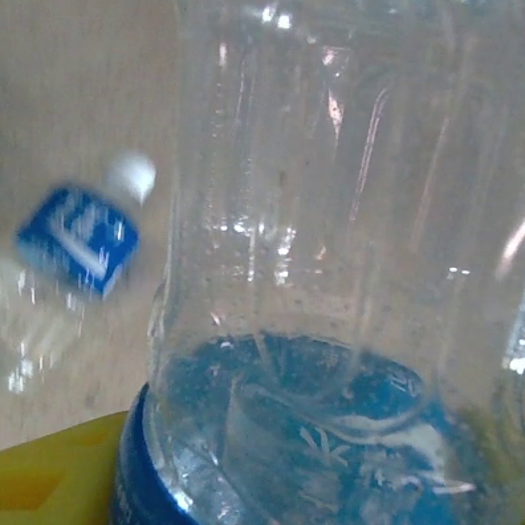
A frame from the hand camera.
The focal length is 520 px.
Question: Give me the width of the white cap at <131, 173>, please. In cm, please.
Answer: 2.9

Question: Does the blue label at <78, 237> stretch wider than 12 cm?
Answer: No.

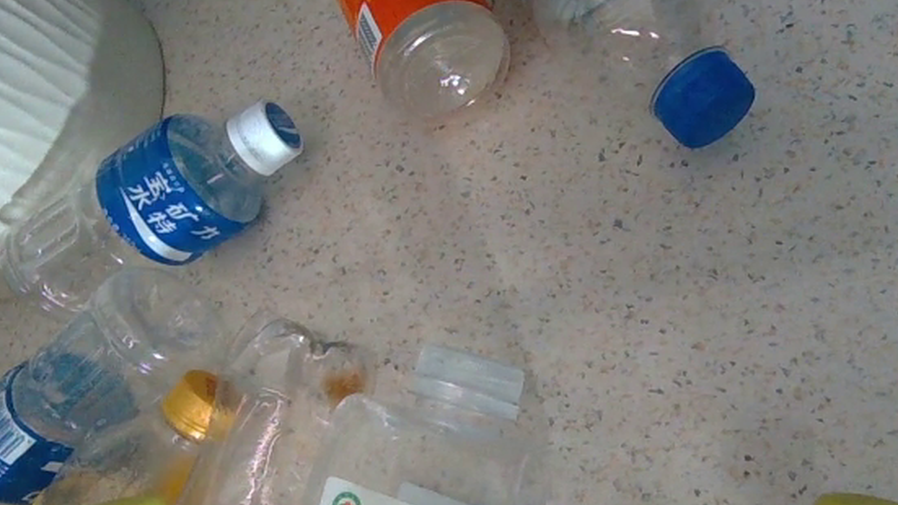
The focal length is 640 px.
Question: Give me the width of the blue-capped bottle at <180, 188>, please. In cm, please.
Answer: 5.9

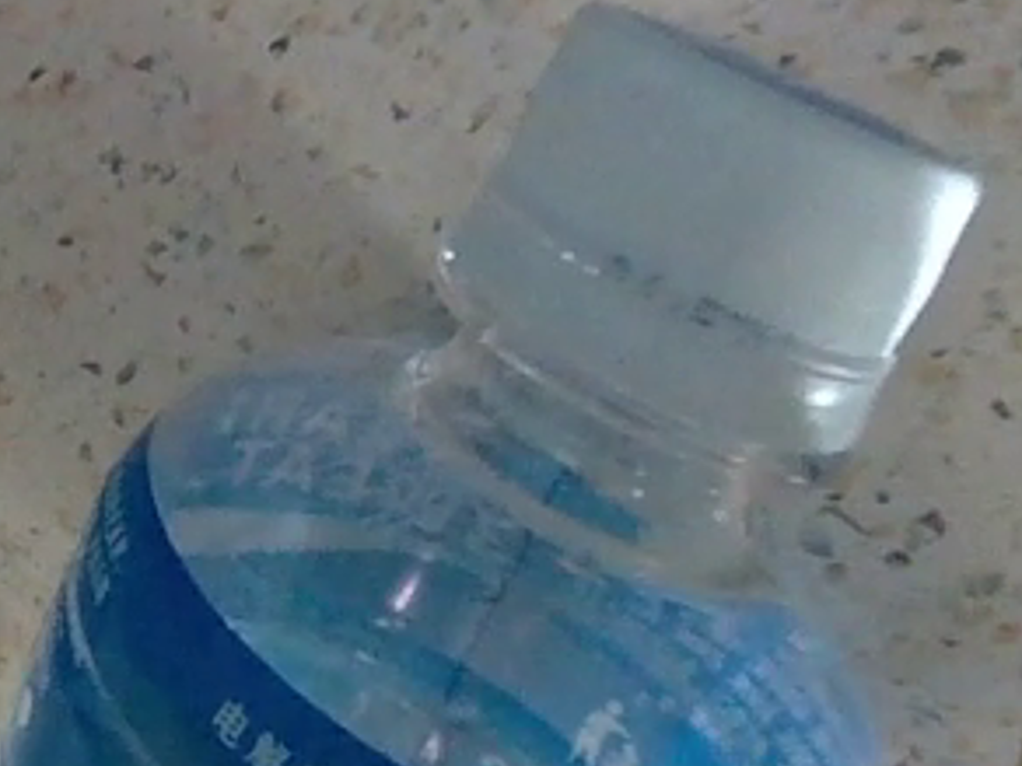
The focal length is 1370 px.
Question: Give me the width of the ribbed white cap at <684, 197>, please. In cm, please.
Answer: 2.8

